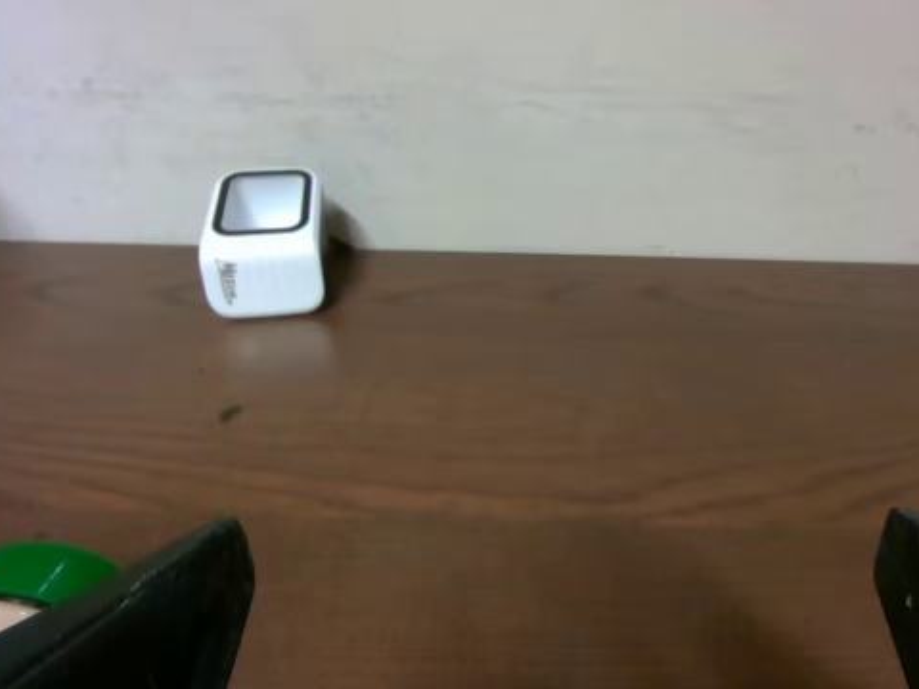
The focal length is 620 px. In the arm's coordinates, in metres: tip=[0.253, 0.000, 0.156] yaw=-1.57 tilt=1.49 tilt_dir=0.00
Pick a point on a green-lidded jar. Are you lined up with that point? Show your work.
Green-lidded jar: pixel (25, 573)
Going straight down, the gripper lands: below the picture
Gap right in the picture ≈ -0.180 m
Gap up in the picture ≈ 0.077 m
Picture right, in the arm's axes = (cos(yaw), sin(yaw)) = (cos(-1.57), sin(-1.57)) = (0.001, -1.000)
Picture up, in the arm's axes = (-sin(yaw), cos(yaw)) = (1.000, 0.001)
Move = gap right × picture right + gap up × picture up = -0.180 × (0.001, -1.000) + 0.077 × (1.000, 0.001) = (0.077, 0.180) m
Goal = tip + move = (0.253, 0.000) + (0.077, 0.180) = (0.330, 0.180) m
Distance to move = √(0.077² + 0.180²) = 0.196 m
Lined up (within 0.02 m)? 0.196 ≥ 0.02, so no
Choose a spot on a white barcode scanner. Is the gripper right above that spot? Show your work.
White barcode scanner: pixel (261, 244)
Going straight down, the gripper lands: below the picture
Gap right in the picture ≈ -0.224 m
Gap up in the picture ≈ 0.376 m
Picture right, in the arm's axes = (cos(yaw), sin(yaw)) = (cos(-1.57), sin(-1.57)) = (0.001, -1.000)
Picture up, in the arm's axes = (-sin(yaw), cos(yaw)) = (1.000, 0.001)
Move = gap right × picture right + gap up × picture up = -0.224 × (0.001, -1.000) + 0.376 × (1.000, 0.001) = (0.376, 0.224) m
Goal = tip + move = (0.253, 0.000) + (0.376, 0.224) = (0.629, 0.224) m
Distance to move = √(0.376² + 0.224²) = 0.438 m
Lined up (within 0.02 m)? 0.438 ≥ 0.02, so no
